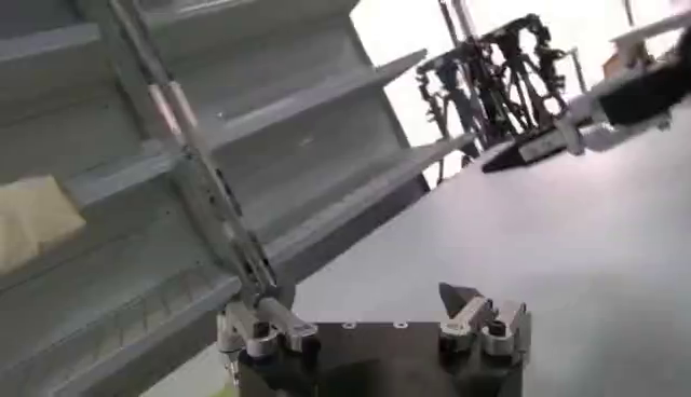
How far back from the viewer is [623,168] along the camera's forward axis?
46.0cm

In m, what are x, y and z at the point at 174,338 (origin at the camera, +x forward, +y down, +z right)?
(1.140, 0.436, -0.555)

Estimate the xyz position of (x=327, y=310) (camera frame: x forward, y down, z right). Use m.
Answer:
(0.435, 0.131, -0.023)

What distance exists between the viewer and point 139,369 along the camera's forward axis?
42.94 inches

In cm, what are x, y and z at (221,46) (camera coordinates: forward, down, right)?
(133.9, -58.9, -47.1)

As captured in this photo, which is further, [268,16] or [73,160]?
[268,16]

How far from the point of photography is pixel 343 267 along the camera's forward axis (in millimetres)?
535

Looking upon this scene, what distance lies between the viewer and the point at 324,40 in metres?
1.60

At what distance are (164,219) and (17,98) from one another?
1.681 feet

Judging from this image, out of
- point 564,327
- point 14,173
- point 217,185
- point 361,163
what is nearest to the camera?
point 564,327

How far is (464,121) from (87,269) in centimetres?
154.9

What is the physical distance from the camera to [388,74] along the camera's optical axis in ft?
4.20

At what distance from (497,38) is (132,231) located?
1844mm

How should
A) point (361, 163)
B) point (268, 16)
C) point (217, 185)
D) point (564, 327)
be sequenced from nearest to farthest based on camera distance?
point (564, 327) < point (217, 185) < point (268, 16) < point (361, 163)

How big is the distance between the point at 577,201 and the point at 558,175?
0.11 meters

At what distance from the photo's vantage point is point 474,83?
1.66m

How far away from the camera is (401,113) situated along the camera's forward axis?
1.70 m

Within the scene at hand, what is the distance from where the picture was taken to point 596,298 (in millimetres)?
274

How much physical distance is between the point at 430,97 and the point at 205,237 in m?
1.23

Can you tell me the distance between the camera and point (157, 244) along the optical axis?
117.3cm

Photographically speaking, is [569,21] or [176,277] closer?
[176,277]

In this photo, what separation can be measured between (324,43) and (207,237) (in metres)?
1.02

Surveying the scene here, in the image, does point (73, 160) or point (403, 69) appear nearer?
point (73, 160)
